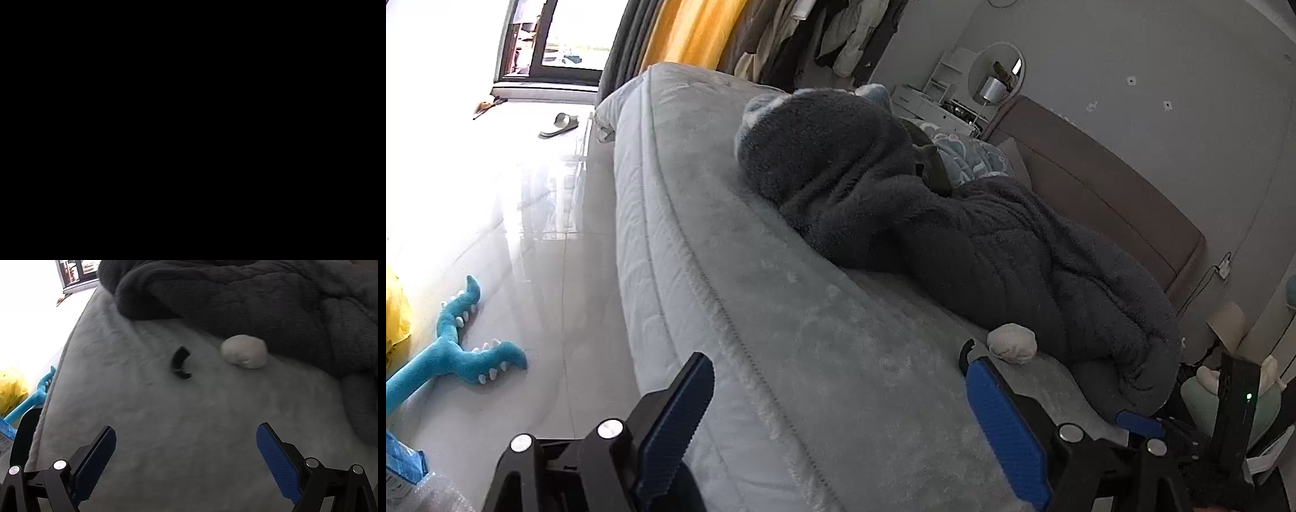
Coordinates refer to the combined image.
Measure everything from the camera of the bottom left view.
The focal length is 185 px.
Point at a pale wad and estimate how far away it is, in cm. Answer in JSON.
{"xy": [244, 352], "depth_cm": 24.3}
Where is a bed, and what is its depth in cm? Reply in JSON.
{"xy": [156, 471], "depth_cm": 16.0}
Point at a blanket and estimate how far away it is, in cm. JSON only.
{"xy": [291, 297], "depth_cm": 28.1}
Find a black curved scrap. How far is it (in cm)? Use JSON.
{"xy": [180, 367], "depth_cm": 27.4}
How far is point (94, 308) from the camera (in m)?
0.44
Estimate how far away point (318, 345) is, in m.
0.26
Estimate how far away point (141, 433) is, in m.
0.19
